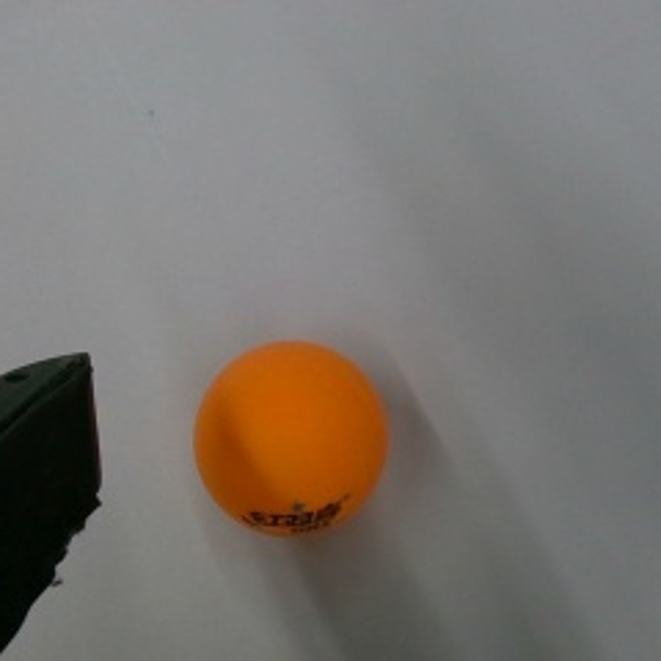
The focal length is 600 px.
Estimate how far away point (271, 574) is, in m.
0.14
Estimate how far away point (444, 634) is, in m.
0.13
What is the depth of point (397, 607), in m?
0.14
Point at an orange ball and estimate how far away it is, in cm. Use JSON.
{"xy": [293, 439], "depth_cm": 10.9}
